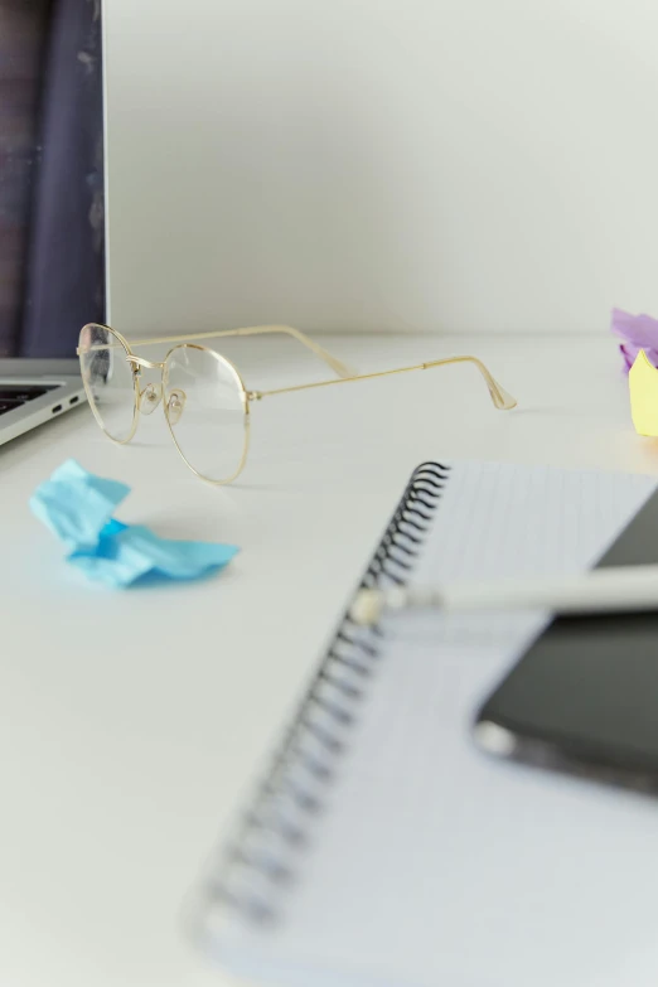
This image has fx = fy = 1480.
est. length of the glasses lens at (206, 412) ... 5.0 cm
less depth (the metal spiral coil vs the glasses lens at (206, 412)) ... The metal spiral coil
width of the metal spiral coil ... 1.3 cm
